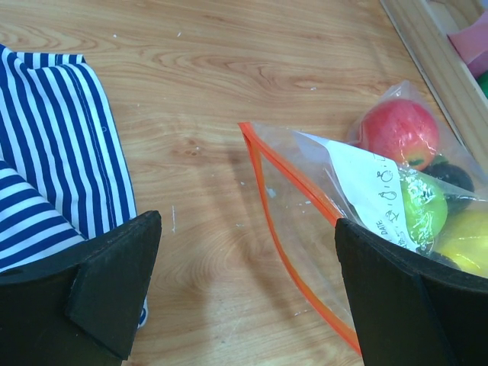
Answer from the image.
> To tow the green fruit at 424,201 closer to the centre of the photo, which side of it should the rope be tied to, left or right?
Left
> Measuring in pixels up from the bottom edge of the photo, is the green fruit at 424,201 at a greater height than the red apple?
No
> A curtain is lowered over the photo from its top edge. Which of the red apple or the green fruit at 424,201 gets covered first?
The red apple
